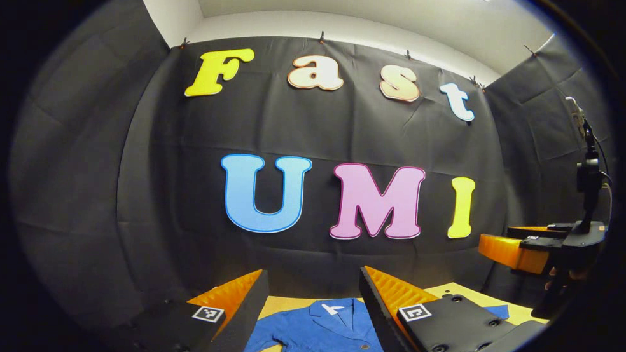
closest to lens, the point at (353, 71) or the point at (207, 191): The point at (207, 191)
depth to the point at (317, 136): 87.7 cm
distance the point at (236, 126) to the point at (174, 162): 35.9 cm
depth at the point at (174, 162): 79.8 cm
